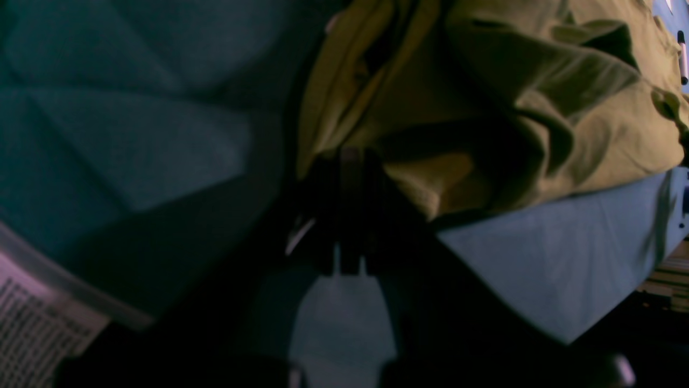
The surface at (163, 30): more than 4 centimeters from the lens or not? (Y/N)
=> Y
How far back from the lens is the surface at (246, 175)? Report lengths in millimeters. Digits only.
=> 101
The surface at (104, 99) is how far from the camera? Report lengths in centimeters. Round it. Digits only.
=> 8
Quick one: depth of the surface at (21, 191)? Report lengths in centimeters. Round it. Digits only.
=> 7
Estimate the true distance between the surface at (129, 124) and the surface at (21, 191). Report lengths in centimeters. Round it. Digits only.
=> 3
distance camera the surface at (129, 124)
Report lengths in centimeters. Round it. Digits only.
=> 8
